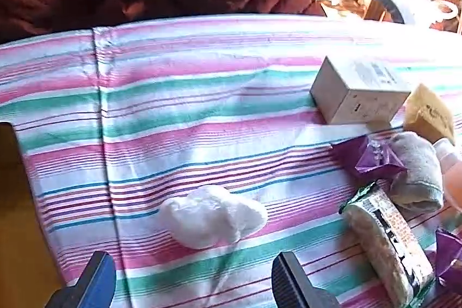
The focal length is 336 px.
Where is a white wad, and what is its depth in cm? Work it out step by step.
Pixel: (211, 215)
Edges: (162, 225), (264, 205)
Size in the image = sqrt((264 - 162)^2 + (225 - 205)^2) = 104 px
True size ≈ 6.8 cm
Distance = focal length * true size / size in the image = 336 * 6.8 / 104 = 22.0 cm
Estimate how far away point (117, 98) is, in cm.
30.7
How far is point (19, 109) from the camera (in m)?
0.286
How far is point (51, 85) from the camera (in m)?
0.306
